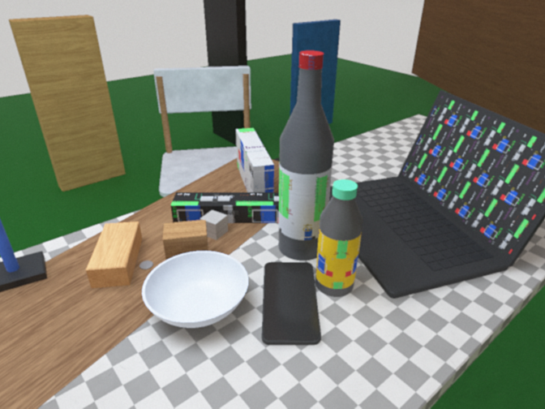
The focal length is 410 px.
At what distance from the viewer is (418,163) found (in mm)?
805

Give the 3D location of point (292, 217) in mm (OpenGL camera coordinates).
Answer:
(29, -20, -597)

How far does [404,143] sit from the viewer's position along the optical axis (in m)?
1.041

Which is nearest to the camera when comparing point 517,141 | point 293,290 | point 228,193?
point 293,290

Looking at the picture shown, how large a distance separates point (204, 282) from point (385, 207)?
1.187 feet

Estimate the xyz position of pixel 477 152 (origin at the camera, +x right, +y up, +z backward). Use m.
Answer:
(0.350, 0.089, -0.684)

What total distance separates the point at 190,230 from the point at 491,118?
0.523 metres

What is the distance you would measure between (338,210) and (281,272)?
147 millimetres

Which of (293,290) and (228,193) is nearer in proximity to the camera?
(293,290)

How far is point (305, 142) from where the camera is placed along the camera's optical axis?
1.757 ft

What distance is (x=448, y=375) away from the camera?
0.458 m

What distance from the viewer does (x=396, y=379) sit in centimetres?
45.4

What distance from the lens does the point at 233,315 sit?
53.7 cm

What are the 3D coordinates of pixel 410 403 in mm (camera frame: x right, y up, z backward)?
(147, -212, -429)

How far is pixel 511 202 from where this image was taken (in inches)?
24.24

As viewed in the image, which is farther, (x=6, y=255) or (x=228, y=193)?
(x=228, y=193)

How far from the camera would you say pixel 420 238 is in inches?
26.08

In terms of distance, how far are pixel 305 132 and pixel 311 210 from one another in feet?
0.381

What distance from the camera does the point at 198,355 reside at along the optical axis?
0.483 m

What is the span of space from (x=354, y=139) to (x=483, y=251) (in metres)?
0.507

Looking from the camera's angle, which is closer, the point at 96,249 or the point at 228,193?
the point at 96,249

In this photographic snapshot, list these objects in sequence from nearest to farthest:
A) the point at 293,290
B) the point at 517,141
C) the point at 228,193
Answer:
1. the point at 293,290
2. the point at 517,141
3. the point at 228,193

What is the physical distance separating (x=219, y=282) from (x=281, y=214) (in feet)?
0.442
